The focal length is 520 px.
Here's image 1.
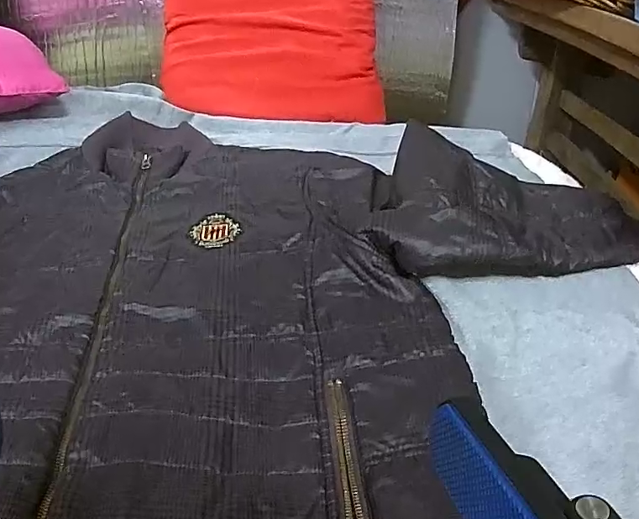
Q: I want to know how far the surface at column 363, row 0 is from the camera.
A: Its depth is about 88.9cm.
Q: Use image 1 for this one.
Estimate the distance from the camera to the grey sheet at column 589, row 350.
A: Estimated at 37.9cm.
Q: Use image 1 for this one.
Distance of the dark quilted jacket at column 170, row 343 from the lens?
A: Close to 33.4cm.
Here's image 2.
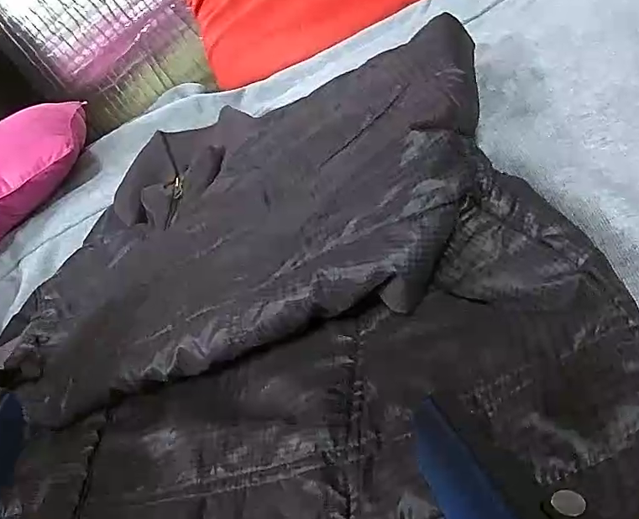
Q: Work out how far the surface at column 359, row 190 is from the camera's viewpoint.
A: Estimated at 23.8cm.
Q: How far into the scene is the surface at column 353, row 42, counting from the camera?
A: Its depth is about 51.0cm.
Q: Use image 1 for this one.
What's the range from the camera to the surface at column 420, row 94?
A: Its depth is about 105.8cm.
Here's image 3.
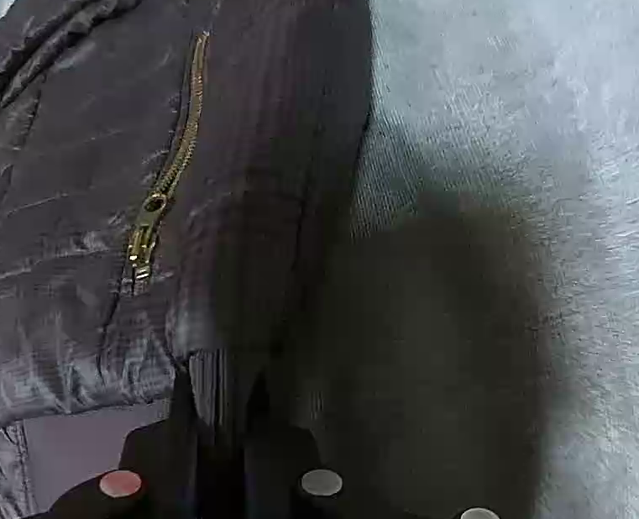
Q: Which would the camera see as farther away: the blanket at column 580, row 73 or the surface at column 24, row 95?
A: It would be the surface at column 24, row 95.
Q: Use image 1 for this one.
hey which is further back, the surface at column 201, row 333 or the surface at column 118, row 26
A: The surface at column 118, row 26 is farther.
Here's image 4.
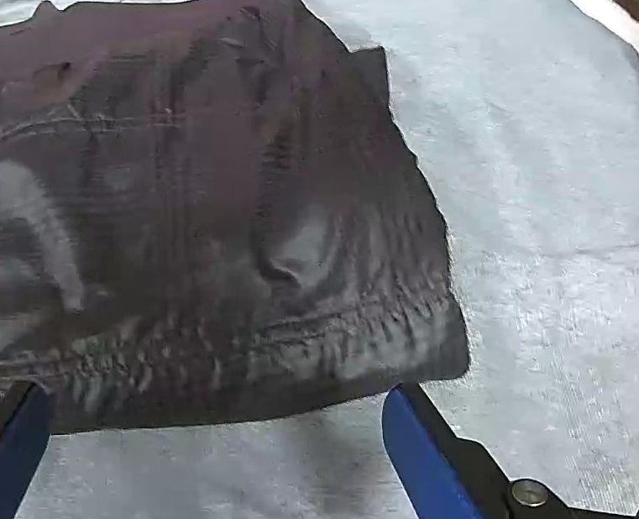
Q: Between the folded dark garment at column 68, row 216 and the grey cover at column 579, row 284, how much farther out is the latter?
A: Looks like 4.4cm.
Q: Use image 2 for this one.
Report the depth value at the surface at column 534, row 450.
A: Roughly 12.8cm from the viewpoint.
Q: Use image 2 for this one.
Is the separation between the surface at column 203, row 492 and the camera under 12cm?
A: No.
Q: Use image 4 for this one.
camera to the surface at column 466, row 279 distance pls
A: That's 23.5cm.
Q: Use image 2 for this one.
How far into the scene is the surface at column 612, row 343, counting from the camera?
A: It's 13.4cm away.
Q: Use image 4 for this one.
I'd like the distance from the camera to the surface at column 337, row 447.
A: 18.2cm.
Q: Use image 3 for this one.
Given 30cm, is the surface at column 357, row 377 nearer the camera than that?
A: Yes.
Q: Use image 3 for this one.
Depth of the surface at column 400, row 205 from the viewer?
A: The surface at column 400, row 205 sits about 17.0cm away.
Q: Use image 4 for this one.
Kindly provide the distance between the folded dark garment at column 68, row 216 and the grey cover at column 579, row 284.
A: ~23.3cm
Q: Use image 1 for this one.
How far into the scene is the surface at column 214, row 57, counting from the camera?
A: Around 84.2cm.
